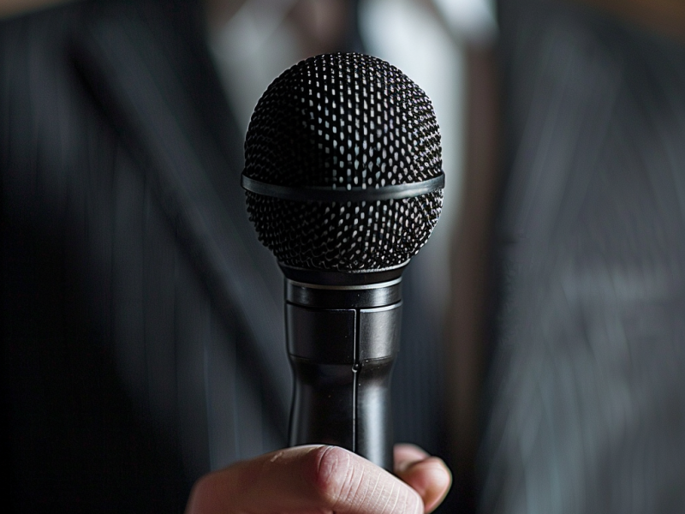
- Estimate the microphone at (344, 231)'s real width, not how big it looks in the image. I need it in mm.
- 44 millimetres
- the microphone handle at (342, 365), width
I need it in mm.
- 28 millimetres
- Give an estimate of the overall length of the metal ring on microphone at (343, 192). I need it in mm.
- 49 millimetres
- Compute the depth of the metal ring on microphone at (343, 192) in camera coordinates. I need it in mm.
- 234 millimetres
